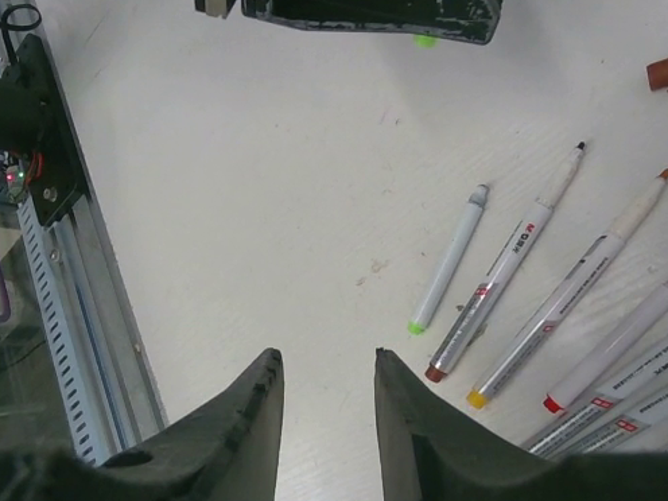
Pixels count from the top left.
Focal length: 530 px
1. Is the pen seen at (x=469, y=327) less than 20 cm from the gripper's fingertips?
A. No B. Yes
B
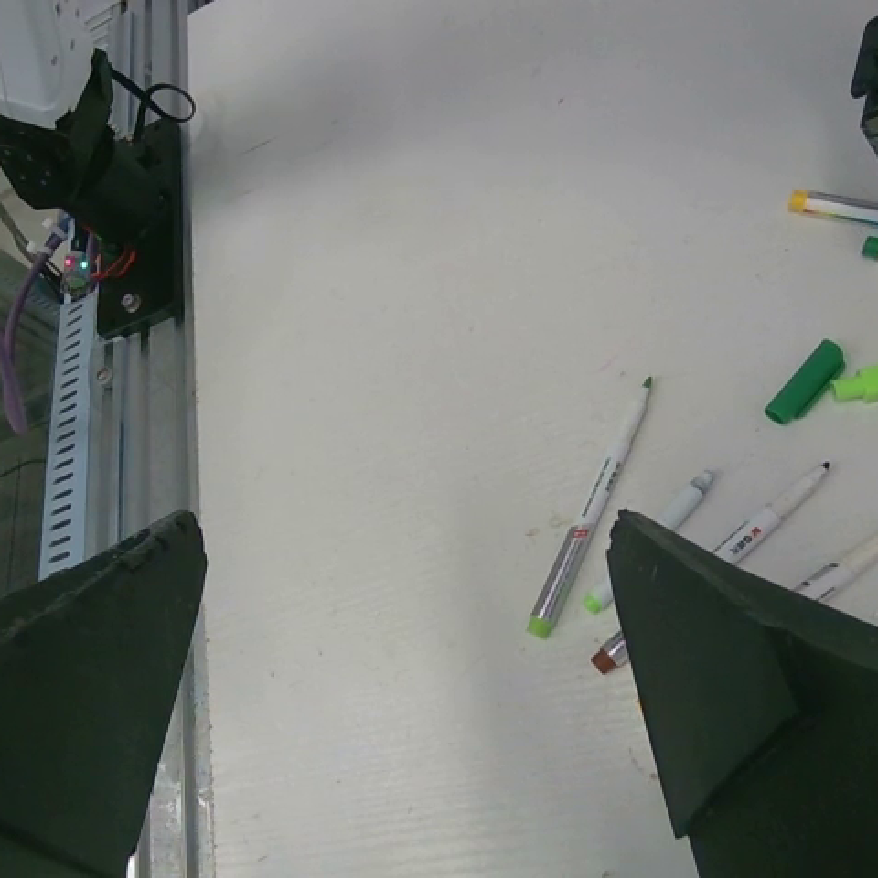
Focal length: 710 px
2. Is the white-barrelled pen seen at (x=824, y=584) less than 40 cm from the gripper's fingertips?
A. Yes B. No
A
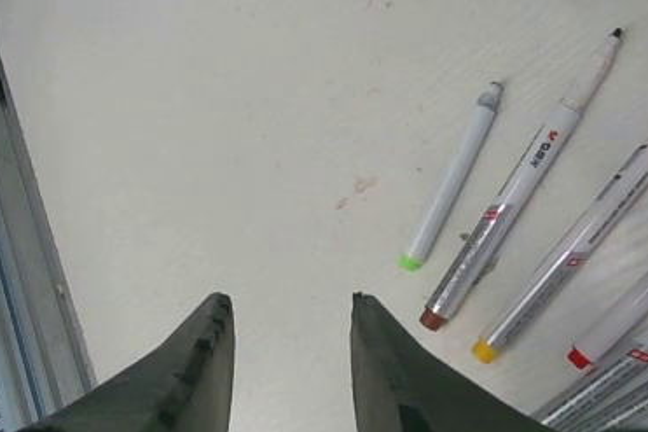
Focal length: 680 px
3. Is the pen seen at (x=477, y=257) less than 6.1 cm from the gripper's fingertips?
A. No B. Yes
A
